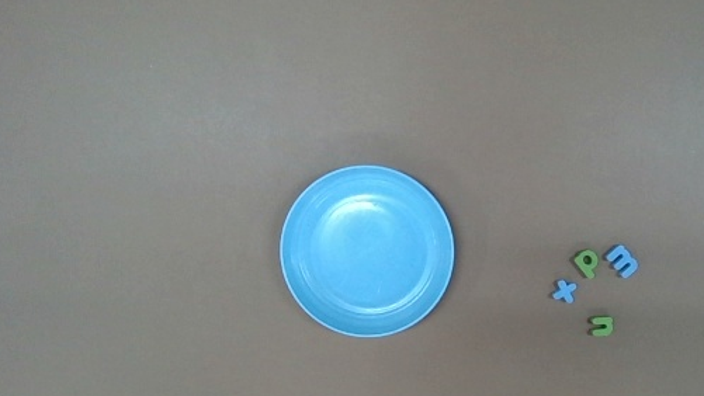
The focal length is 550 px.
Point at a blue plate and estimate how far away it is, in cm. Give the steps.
Position in the image: (366, 242)
Endpoints: (280, 251), (453, 251)
Size in pixels = 453 − 280 = 173 px
Real size ≈ 19.9 cm
Distance = focal length × real size ÷ size in pixels = 550 × 19.9 ÷ 173 = 63.3 cm
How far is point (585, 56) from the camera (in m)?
0.627
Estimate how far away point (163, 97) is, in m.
0.627
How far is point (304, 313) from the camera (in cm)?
65.8
